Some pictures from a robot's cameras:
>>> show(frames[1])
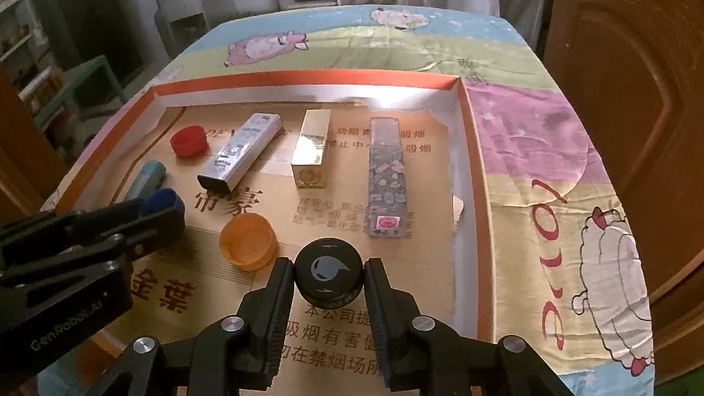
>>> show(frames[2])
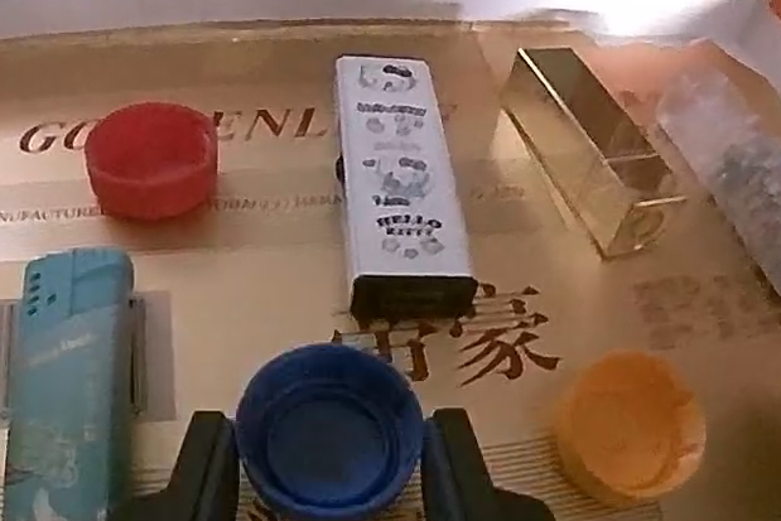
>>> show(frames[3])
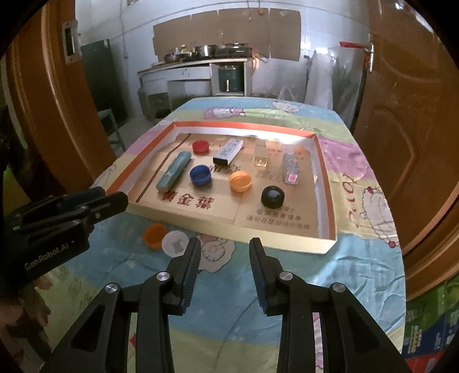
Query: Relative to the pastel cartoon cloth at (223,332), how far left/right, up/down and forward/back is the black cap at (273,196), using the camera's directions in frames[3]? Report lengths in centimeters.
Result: right by 6 cm / up by 12 cm / forward by 9 cm
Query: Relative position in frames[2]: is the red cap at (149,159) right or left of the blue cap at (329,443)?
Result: left
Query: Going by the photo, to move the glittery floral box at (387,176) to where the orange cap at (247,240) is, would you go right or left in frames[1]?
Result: left
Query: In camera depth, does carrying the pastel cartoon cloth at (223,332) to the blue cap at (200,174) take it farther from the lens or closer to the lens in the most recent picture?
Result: farther
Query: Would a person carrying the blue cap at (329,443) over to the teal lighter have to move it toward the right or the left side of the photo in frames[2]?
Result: left
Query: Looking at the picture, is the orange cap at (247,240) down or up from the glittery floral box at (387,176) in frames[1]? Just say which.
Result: down
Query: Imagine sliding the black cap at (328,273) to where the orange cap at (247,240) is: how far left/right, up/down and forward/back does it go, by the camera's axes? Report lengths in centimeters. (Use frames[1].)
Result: left by 4 cm / up by 1 cm / forward by 4 cm
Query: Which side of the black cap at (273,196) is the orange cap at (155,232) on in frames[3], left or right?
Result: left
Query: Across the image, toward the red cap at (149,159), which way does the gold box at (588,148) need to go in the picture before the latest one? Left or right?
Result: left
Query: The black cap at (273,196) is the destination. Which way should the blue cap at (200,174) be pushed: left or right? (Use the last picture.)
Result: right
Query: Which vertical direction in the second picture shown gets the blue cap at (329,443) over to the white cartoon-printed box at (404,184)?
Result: up
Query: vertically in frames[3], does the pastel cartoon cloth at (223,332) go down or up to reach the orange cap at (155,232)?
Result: up
